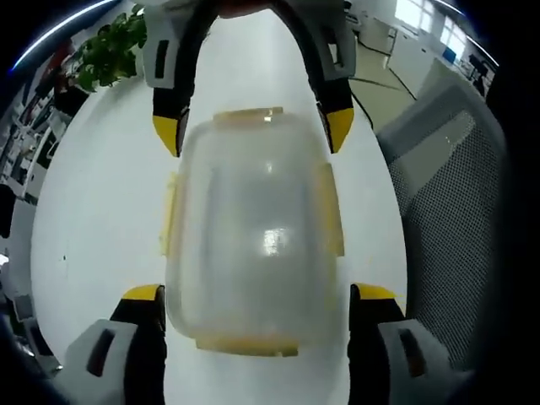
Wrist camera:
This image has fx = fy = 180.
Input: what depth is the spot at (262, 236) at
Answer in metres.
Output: I'd estimate 0.176 m.
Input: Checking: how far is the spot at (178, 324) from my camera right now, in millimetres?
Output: Around 147 mm.
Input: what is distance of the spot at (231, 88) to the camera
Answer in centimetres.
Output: Looks like 26.7 cm.
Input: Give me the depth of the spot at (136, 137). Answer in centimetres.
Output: About 25.0 cm.
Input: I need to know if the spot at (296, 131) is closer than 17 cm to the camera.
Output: nope
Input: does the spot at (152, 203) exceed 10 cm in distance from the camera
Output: yep
